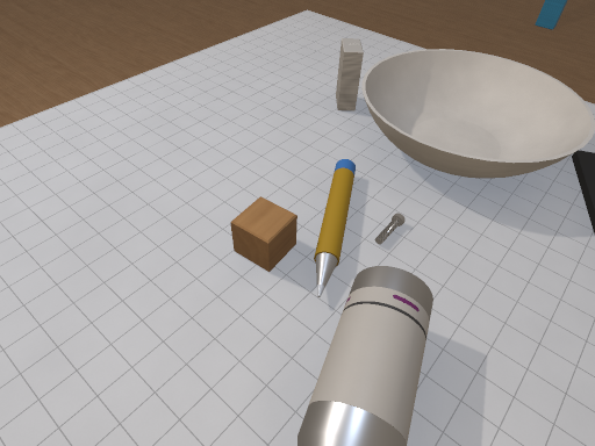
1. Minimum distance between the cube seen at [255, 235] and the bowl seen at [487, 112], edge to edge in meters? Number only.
0.105
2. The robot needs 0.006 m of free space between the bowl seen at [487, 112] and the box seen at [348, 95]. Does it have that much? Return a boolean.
true
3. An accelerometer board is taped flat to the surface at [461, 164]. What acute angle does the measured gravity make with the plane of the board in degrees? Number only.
30
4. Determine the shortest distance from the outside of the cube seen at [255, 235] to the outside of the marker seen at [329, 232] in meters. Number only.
0.015
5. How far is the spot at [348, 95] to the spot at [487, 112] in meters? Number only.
0.139
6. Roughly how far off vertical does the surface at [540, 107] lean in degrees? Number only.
38
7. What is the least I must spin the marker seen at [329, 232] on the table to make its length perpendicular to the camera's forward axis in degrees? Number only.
78
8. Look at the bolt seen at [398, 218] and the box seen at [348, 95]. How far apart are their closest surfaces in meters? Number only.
0.157
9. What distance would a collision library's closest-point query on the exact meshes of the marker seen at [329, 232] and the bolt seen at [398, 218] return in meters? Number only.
0.022
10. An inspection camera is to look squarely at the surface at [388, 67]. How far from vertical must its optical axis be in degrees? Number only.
63
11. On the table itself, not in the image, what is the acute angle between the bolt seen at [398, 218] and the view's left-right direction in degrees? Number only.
51
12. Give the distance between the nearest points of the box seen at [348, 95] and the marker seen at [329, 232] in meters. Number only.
0.102
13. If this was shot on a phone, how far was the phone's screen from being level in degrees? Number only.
44
